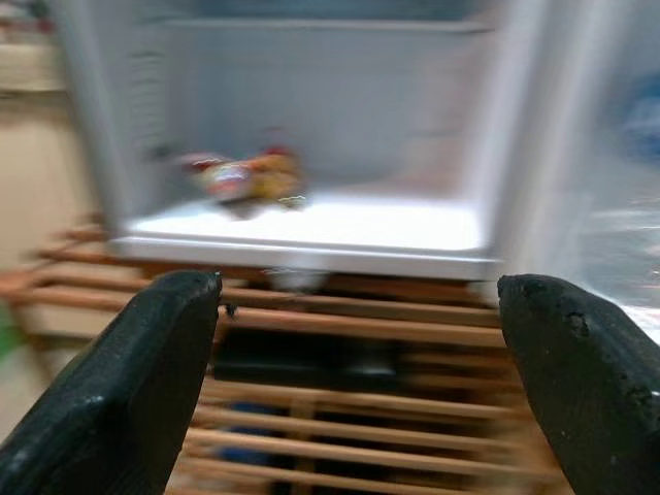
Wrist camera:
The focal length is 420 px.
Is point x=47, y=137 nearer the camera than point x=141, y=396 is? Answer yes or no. No
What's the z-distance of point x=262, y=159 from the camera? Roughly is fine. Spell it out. Forty-six centimetres
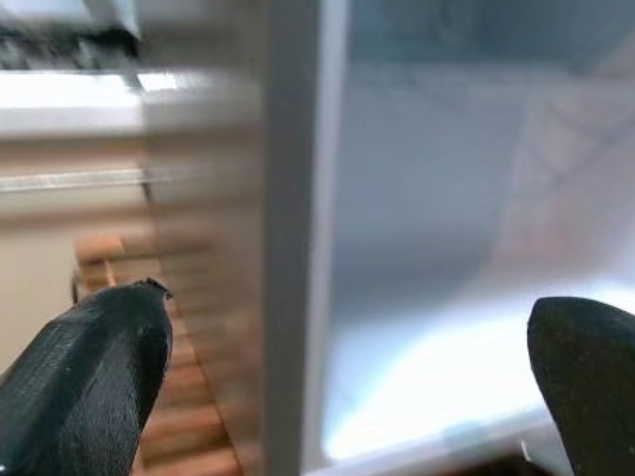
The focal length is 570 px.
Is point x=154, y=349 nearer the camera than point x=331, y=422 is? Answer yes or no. Yes
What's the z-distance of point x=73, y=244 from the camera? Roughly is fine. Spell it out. Sixty-four centimetres
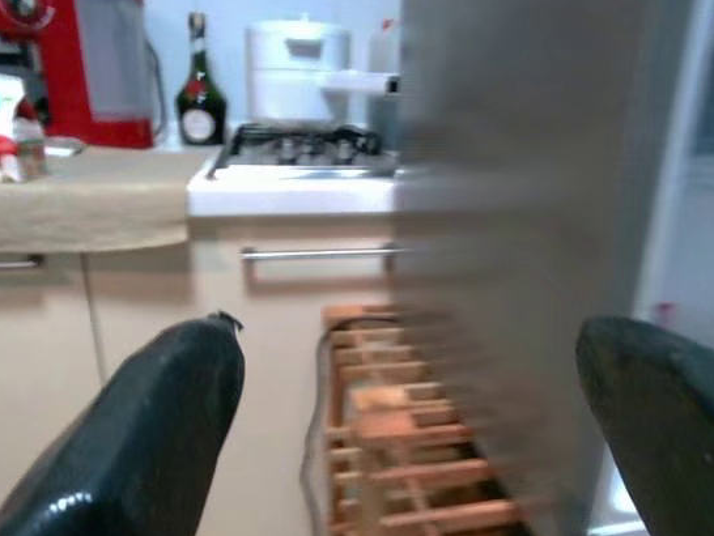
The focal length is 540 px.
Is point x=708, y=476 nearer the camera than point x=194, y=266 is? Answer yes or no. Yes
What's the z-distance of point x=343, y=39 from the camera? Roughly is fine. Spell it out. Eighty-nine centimetres
